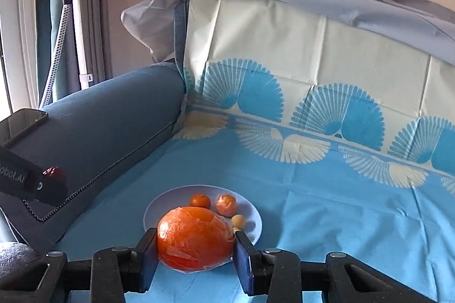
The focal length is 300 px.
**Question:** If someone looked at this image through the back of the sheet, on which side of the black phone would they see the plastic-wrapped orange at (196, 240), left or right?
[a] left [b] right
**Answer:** a

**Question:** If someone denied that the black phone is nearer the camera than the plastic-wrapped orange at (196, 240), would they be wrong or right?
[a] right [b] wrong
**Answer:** a

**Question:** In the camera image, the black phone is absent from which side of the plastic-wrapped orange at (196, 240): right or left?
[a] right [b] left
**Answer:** a

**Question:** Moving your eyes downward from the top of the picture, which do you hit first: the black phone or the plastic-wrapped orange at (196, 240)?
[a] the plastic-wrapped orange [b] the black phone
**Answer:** b

